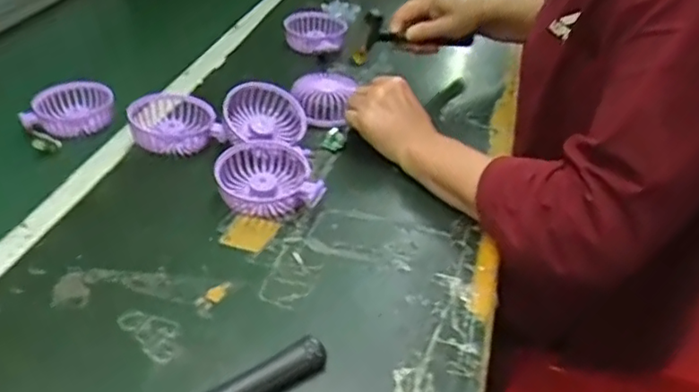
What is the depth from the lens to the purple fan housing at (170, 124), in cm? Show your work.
Opposite edges: (128, 120), (224, 130)
Real span across the view ≈ 11.0 cm
Span in the image = sqrt((224 - 128)^2 + (130 - 120)^2) = 97 px
Focal length ≈ 640 px
Depth = focal length * real span / span in the image = 640 * 11.0 / 97 = 72.6 cm
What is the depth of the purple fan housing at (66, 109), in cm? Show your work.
Opposite edges: (19, 119), (114, 102)
Real span across the view ≈ 11.7 cm
Span in the image = sqrt((114 - 19)^2 + (119 - 102)^2) = 97 px
Depth = focal length * real span / span in the image = 640 * 11.7 / 97 = 77.2 cm
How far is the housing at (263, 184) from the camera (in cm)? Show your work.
Opposite edges: (216, 181), (324, 181)
Real span across the view ≈ 10.9 cm
Span in the image = 324 - 216 = 108 px
Depth = focal length * real span / span in the image = 640 * 10.9 / 108 = 64.6 cm
